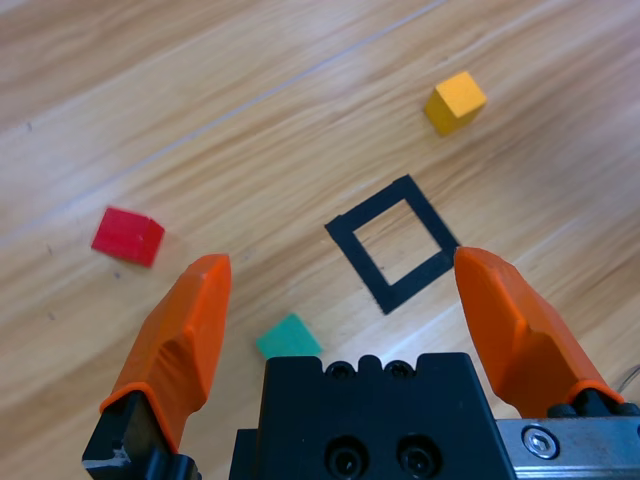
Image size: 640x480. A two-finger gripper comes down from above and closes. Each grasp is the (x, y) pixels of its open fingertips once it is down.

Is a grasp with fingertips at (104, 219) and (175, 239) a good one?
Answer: Yes

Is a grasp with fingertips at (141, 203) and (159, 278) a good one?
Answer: Yes

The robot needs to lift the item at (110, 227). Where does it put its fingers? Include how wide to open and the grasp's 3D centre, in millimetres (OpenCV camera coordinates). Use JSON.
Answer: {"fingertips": [[90, 253], [179, 229]], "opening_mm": 84, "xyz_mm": [-170, -2, 364]}

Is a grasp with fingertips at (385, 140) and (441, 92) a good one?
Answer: No

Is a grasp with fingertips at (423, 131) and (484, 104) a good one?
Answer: Yes

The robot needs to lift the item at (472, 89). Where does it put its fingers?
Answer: [[433, 81], [455, 147]]

